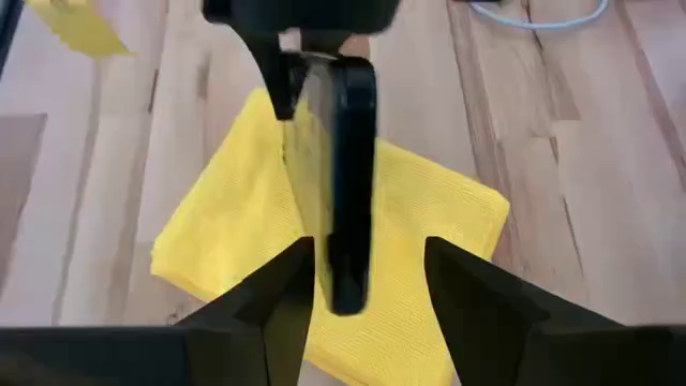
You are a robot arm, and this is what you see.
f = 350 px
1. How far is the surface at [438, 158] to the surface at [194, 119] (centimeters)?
distance from the surface at [438, 158] to the surface at [194, 119] is roughly 19.4 centimetres
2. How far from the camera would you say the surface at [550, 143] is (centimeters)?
The distance between the lens and the surface at [550, 143] is 26.1 centimetres.
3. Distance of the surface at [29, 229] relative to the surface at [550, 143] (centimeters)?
As the crow flies, the surface at [550, 143] to the surface at [29, 229] is 39.1 centimetres.
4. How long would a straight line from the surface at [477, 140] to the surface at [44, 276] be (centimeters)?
The distance separating the surface at [477, 140] and the surface at [44, 276] is roughly 32.6 centimetres.
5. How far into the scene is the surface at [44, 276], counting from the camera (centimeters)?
In this image, the depth of the surface at [44, 276] is roughly 24.0 centimetres.
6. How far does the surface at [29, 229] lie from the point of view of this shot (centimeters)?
The surface at [29, 229] has a depth from the camera of 25.2 centimetres.
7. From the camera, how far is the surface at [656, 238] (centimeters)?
The range from the camera to the surface at [656, 238] is 23.4 centimetres.
